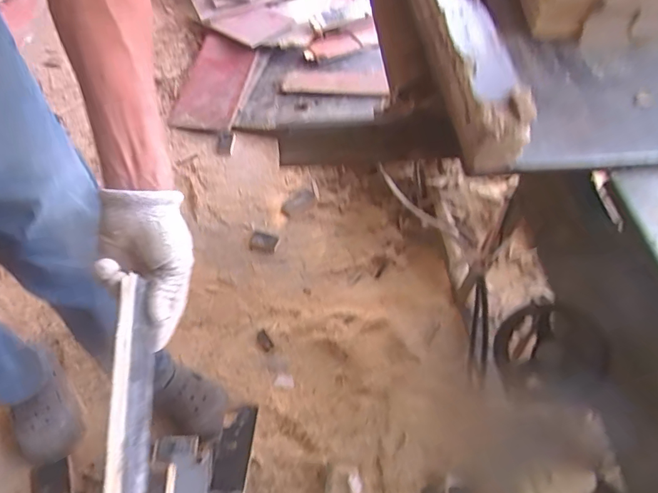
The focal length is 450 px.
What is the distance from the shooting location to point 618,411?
50.9cm

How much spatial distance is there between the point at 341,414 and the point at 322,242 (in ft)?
1.76

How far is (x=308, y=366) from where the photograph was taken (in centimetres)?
112.3

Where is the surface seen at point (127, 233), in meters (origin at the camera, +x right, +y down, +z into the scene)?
(-0.192, -0.013, 0.428)

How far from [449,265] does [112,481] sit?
3.197 feet

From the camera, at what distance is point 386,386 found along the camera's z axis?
101.3cm

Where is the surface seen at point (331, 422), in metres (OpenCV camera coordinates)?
(0.005, 0.394, 1.007)

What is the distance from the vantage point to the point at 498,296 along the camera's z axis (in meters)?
1.11

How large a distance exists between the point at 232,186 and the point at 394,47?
87.7cm

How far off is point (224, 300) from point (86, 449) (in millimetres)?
466

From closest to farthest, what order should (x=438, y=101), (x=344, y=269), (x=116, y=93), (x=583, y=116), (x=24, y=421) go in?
(x=116, y=93)
(x=583, y=116)
(x=438, y=101)
(x=24, y=421)
(x=344, y=269)

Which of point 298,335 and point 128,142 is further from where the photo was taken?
point 298,335

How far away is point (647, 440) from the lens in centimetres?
48.1

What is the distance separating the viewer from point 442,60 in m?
0.57

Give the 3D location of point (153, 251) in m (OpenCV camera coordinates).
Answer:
(-0.167, 0.004, 0.428)

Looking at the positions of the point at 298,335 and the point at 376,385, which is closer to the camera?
the point at 376,385

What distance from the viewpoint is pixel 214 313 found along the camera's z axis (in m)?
1.23

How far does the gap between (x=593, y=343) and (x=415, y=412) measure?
20.53 inches

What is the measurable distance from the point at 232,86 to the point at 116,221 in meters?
1.45

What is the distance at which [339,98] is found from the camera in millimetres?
1586

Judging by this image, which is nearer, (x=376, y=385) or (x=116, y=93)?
(x=116, y=93)

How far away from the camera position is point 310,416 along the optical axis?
1035 mm

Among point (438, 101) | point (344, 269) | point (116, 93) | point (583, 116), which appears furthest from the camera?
point (344, 269)
